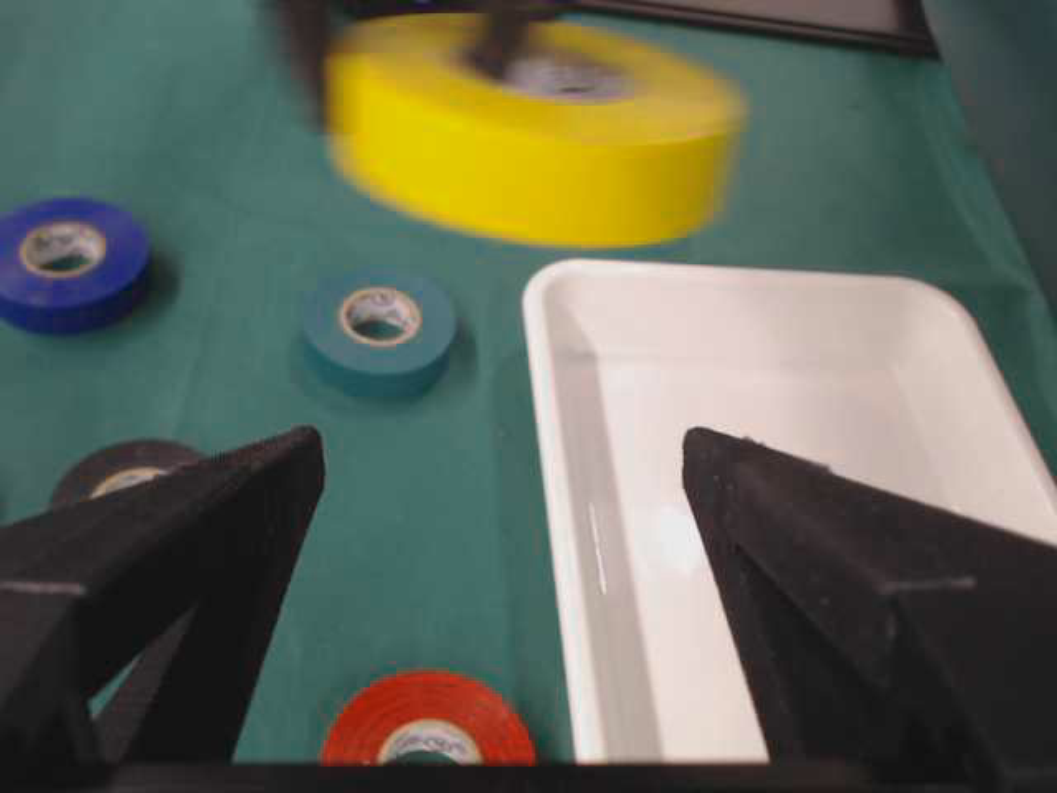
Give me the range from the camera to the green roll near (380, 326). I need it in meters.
approx. 0.493 meters
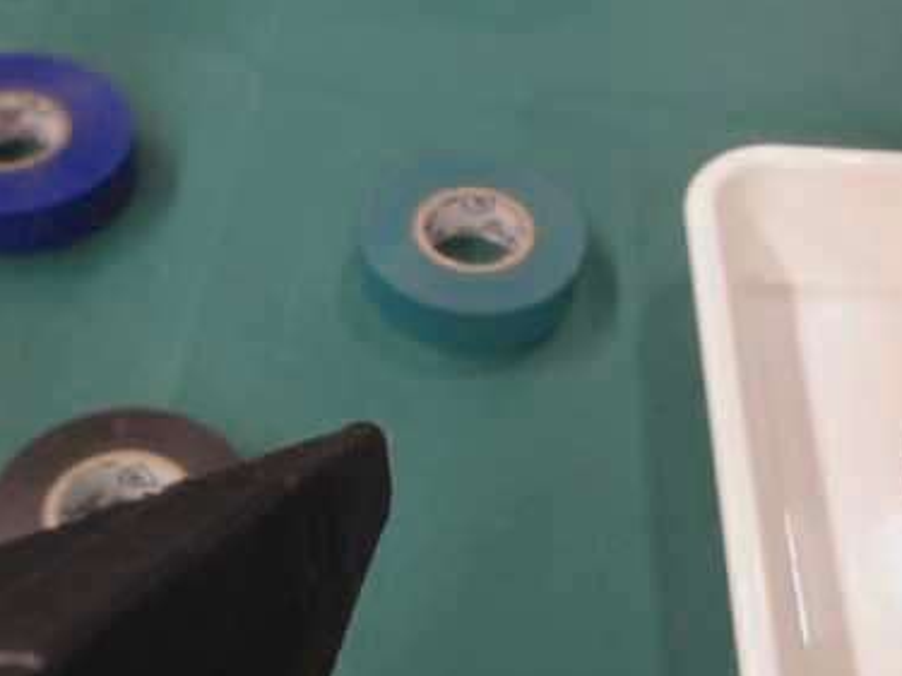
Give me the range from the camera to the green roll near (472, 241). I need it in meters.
approx. 0.492 meters
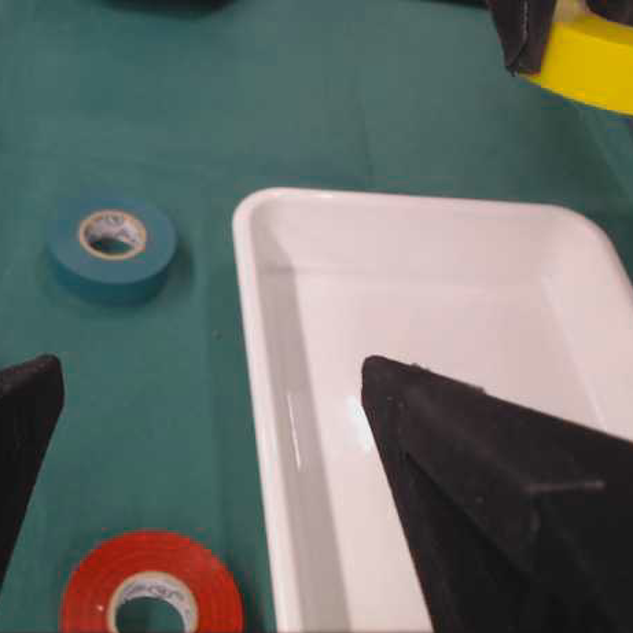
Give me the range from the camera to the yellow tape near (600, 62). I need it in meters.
approx. 0.311 meters
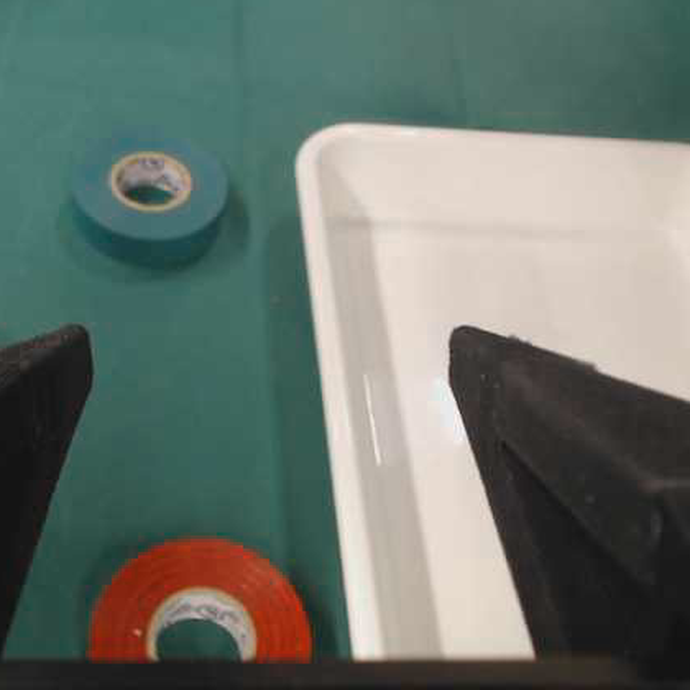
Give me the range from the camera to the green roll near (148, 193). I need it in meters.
approx. 0.486 meters
